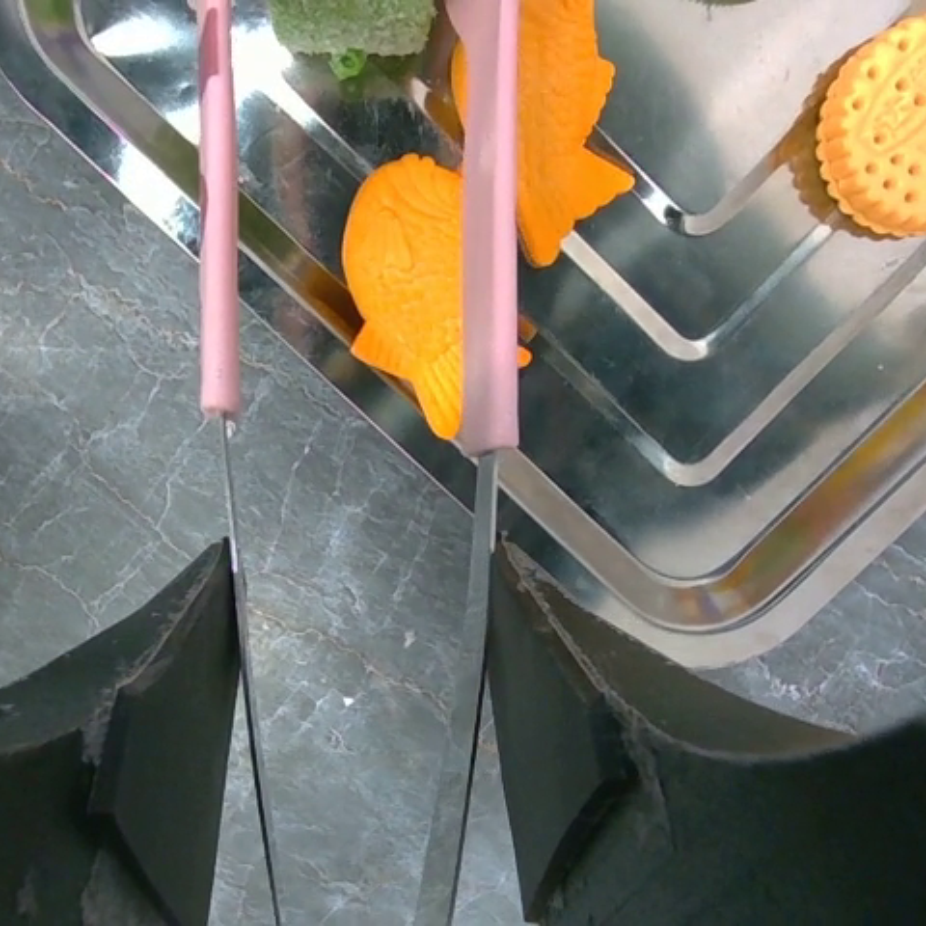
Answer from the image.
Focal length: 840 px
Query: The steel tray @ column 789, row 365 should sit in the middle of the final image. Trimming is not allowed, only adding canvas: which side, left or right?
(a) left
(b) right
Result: b
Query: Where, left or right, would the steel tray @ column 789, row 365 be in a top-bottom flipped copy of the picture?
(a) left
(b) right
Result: b
